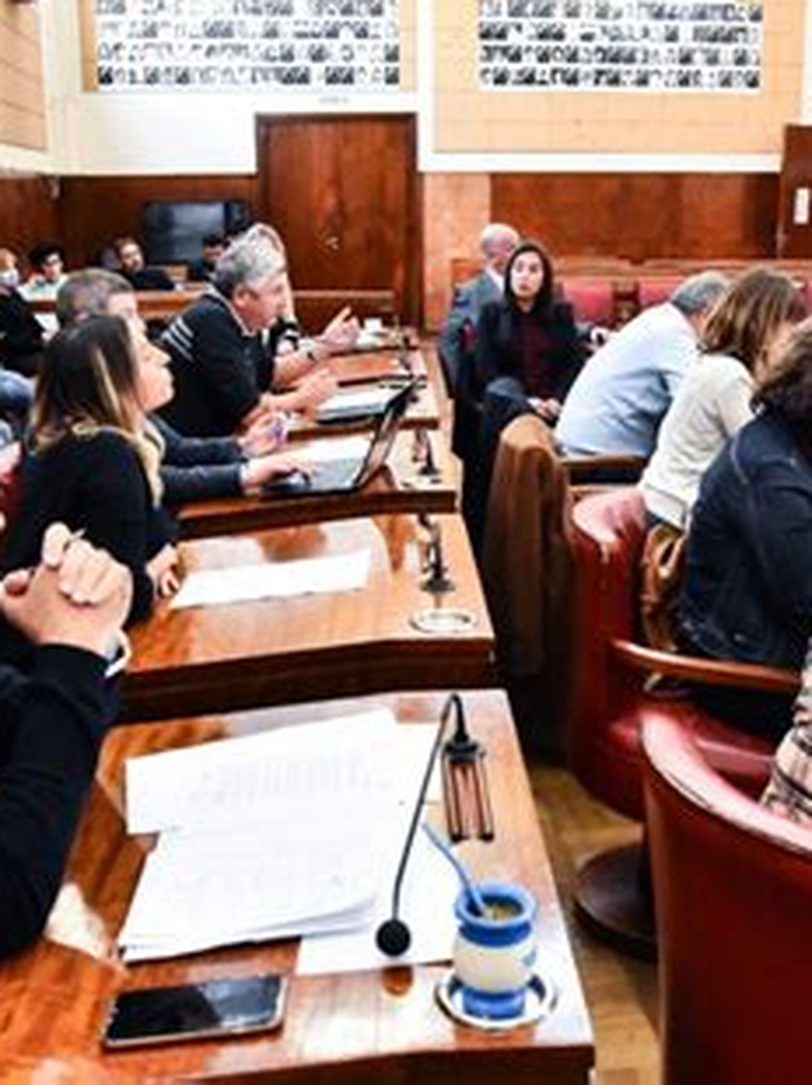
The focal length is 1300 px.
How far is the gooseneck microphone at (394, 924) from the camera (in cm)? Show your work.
Edges: (450, 694), (393, 960)
Actual size across the view ≈ 25.7 cm
Size in pixels = √((450 − 393)² + (960 − 694)²) = 272 px
Depth = focal length × actual size ÷ size in pixels = 1300 × 25.7 ÷ 272 = 122.8 cm
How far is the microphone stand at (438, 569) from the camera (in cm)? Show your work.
Edges: (435, 519), (422, 633)
Actual size across the view ≈ 19.2 cm
Size in pixels = √((435 − 422)² + (633 − 519)²) = 115 px
Depth = focal length × actual size ÷ size in pixels = 1300 × 19.2 ÷ 115 = 217.0 cm
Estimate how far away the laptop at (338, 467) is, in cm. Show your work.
Edges: (270, 491), (415, 386)
Actual size across the view ≈ 41.7 cm
Size in pixels = √((415 − 270)² + (491 − 386)²) = 179 px
Depth = focal length × actual size ÷ size in pixels = 1300 × 41.7 ÷ 179 = 302.8 cm
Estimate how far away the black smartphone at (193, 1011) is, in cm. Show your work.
Edges: (107, 1020), (284, 1000)
Actual size across the view ≈ 16.1 cm
Size in pixels = √((284 − 107)² + (1020 − 1000)²) = 178 px
Depth = focal length × actual size ÷ size in pixels = 1300 × 16.1 ÷ 178 = 117.6 cm
